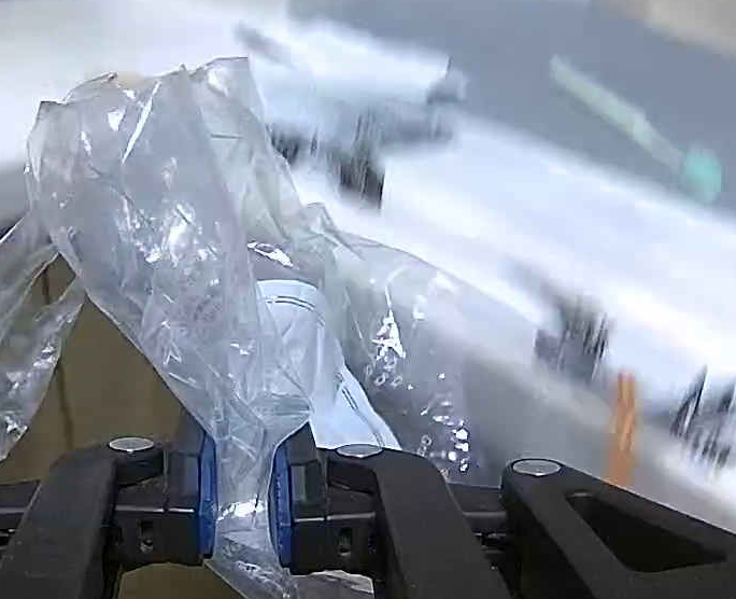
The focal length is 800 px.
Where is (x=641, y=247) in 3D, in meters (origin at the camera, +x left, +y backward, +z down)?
(-0.121, -0.341, -0.021)

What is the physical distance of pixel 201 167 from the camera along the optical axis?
0.168 metres

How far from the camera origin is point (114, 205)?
16.5cm

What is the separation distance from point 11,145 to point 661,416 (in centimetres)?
35.0

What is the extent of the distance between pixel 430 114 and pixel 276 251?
0.312 metres

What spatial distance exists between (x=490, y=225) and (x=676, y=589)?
10.41 inches

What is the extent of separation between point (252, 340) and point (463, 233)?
7.41 inches

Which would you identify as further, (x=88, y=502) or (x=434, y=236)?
(x=434, y=236)

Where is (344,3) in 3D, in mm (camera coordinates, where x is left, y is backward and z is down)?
(16, -647, -248)

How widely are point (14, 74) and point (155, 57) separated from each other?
10.3 centimetres

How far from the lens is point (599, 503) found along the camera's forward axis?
0.087 meters

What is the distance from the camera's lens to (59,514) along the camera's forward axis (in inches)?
3.05

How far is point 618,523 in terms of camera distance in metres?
0.085

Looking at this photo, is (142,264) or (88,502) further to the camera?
(142,264)

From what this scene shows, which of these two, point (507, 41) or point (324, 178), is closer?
point (324, 178)

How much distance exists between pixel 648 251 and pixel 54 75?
0.400 metres

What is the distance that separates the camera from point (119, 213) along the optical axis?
0.539 ft

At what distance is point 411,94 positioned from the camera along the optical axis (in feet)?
1.593

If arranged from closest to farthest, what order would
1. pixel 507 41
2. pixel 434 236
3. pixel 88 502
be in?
pixel 88 502, pixel 434 236, pixel 507 41

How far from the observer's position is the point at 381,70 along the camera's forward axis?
51.5 centimetres

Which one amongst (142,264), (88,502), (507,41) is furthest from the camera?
(507,41)

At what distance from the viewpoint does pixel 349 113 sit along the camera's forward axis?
42.9cm

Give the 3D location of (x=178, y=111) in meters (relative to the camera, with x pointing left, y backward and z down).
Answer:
(0.043, -0.175, -0.042)
